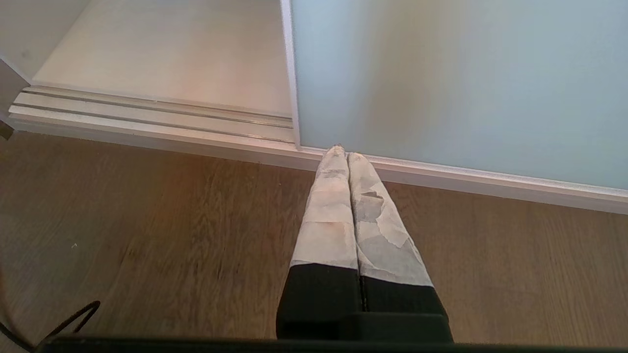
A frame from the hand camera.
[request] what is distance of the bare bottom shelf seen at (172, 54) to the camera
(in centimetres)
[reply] The camera is separated from the bare bottom shelf seen at (172, 54) by 86.3 cm.
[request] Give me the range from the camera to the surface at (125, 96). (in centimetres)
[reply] From the viewpoint of this photo, the surface at (125, 96) is 80.7 cm away.
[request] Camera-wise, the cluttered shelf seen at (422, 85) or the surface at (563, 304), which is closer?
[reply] I don't see any cluttered shelf in this image.
